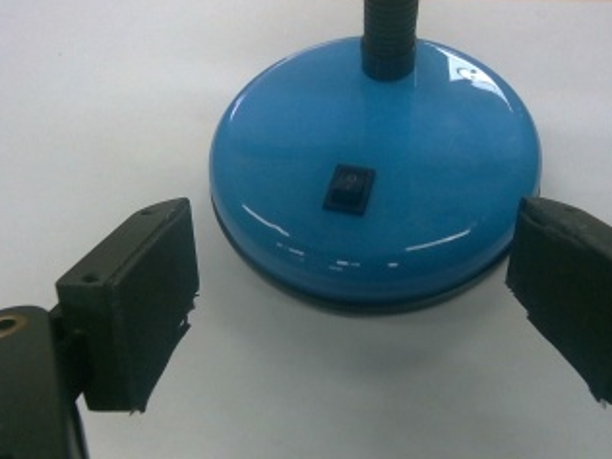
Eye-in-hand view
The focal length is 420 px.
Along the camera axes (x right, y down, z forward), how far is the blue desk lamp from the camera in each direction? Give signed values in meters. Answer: (0.020, -0.022, 0.164)
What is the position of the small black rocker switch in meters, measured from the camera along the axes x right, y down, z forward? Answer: (0.010, -0.014, 0.157)
